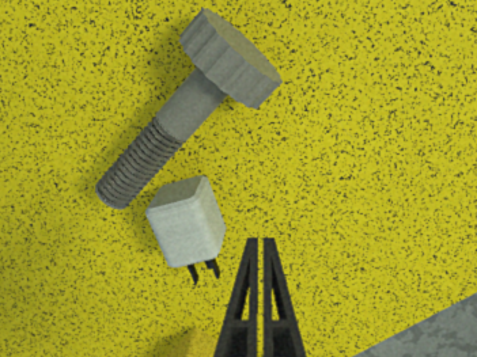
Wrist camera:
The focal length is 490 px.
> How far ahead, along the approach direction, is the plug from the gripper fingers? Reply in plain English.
The axial distance from the jaws to the plug is 9.9 cm.
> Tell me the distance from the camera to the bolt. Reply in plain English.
From the lens, the bolt is about 22.2 cm away.
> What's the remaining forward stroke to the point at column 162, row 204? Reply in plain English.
Along the tool axis, the point at column 162, row 204 sits beyond the tool tip by 10.6 cm.
